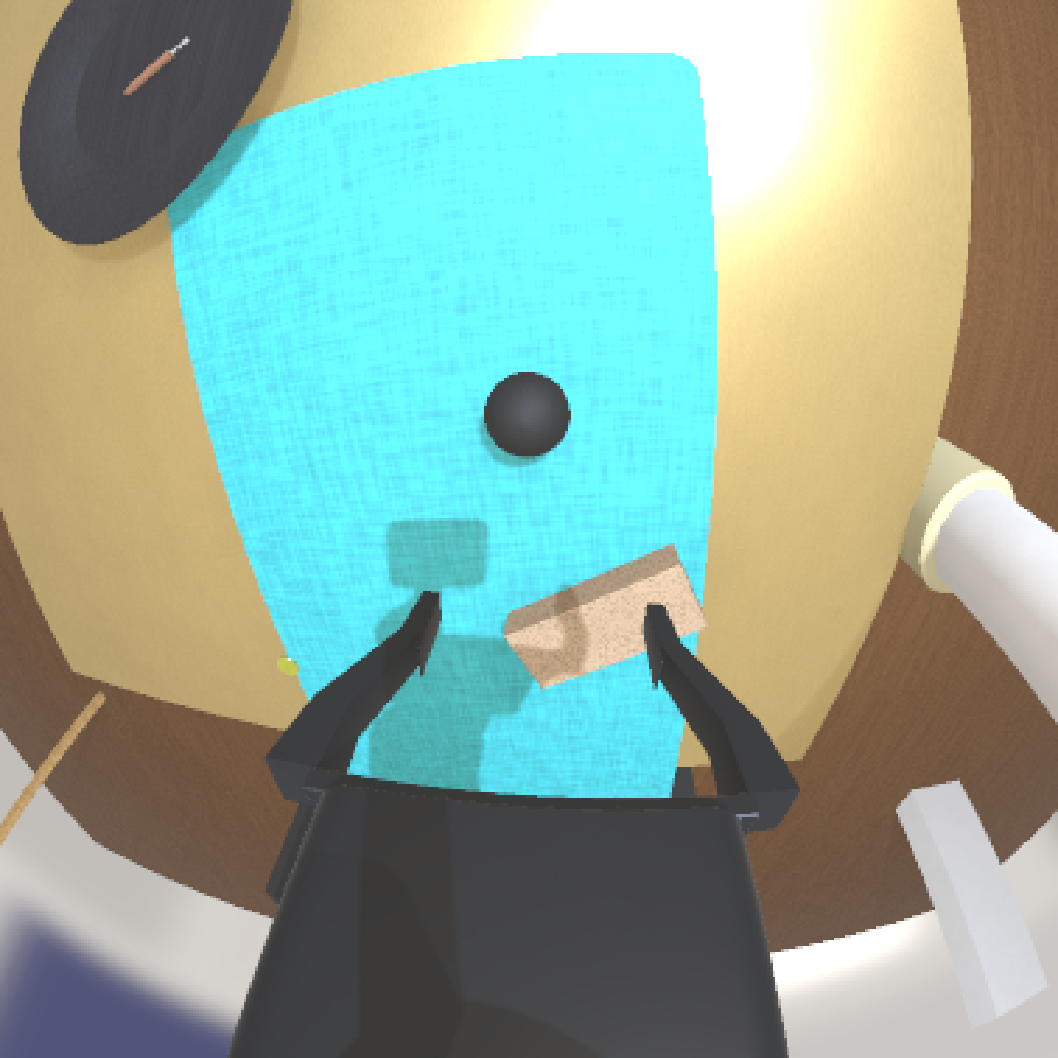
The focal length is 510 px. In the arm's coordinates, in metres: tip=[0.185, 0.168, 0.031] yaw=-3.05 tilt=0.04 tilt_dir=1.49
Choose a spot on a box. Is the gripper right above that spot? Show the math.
Box: pixel (603, 617)
Going straight down, the gripper lands at: (551, 474)
Error right in the image ≈ 0.033 m
Error up in the image ≈ -0.072 m
Image right, in the arm's axes = (cos(yaw), sin(yaw)) = (cos(-3.05), sin(-3.05)) = (-0.996, -0.091)
Image up, in the arm's axes = (-sin(yaw), cos(yaw)) = (0.091, -0.996)
Move = error right · image right + error up · image up = 0.033 · (-0.996, -0.091) + (-0.072) · (0.091, -0.996) = (-0.039, 0.069) m
New position = tip + move = (0.185, 0.168) + (-0.039, 0.069) = (0.146, 0.237) m
Length of the move = √((-0.039)² + 0.069²) = 0.079 m
Lined up (within 0.02 m)? 0.079 ≥ 0.02, so no
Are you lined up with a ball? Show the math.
Ball: pixel (527, 415)
Going straight down, the gripper lands at: (551, 474)
Error right in the image ≈ -0.011 m
Error up in the image ≈ 0.041 m
Image right, in the arm's axes = (cos(yaw), sin(yaw)) = (cos(-3.05), sin(-3.05)) = (-0.996, -0.091)
Image up, in the arm's axes = (-sin(yaw), cos(yaw)) = (0.091, -0.996)
Move = error right · image right + error up · image up = -0.011 · (-0.996, -0.091) + 0.041 · (0.091, -0.996) = (0.015, -0.040) m
New position = tip + move = (0.185, 0.168) + (0.015, -0.040) = (0.200, 0.128) m
Length of the move = √(0.015² + (-0.040)²) = 0.043 m
Lined up (within 0.02 m)? 0.043 ≥ 0.02, so no
